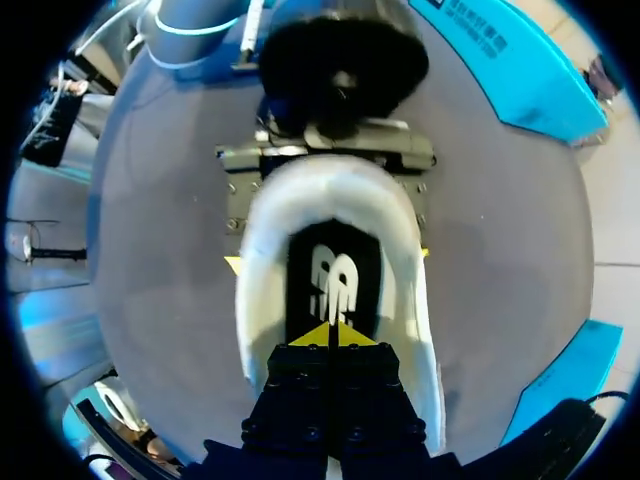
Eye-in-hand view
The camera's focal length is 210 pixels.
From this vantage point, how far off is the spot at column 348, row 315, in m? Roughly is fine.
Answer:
0.12 meters
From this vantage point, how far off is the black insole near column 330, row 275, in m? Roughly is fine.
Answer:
0.12 meters
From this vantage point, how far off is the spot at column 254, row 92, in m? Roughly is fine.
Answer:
0.17 meters
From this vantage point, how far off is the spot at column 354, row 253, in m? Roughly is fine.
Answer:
0.12 meters
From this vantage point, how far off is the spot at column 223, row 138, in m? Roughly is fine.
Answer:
0.16 meters
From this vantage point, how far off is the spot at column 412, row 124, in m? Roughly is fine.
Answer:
0.17 meters
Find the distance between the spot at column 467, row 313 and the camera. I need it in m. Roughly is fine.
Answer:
0.17 meters
